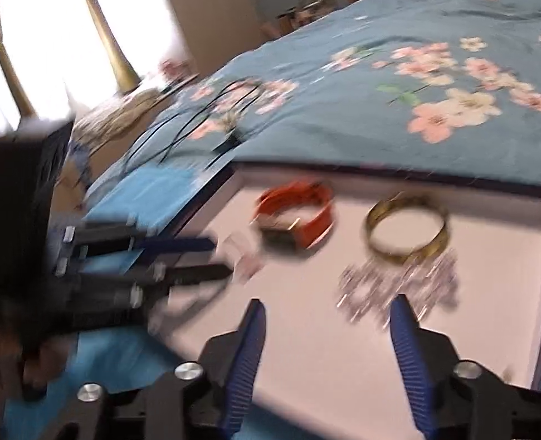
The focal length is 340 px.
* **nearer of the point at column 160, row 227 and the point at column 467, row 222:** the point at column 467, row 222
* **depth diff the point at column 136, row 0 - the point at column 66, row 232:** 1835 mm
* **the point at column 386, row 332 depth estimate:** 183 mm
